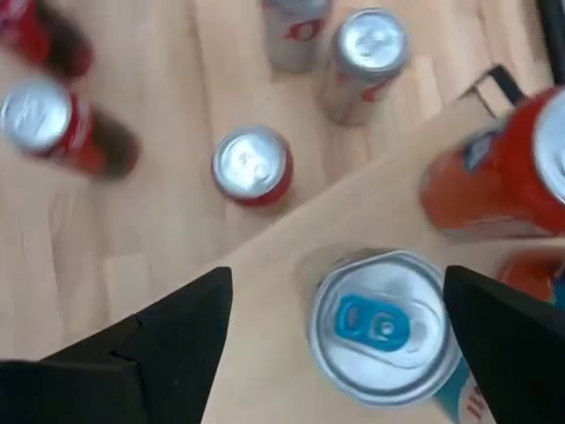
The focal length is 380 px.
In the direction the gripper is pointing, how far off is the red can near (x=59, y=130)?
Answer: 19.3 cm
State the lateral offset of the red can near (x=59, y=130) with respect to the gripper tips.
Answer: 19.7 cm to the left
What's the gripper-frame vertical offset between the gripper's line and the red can near (x=59, y=130)?
Answer: 1.5 cm up
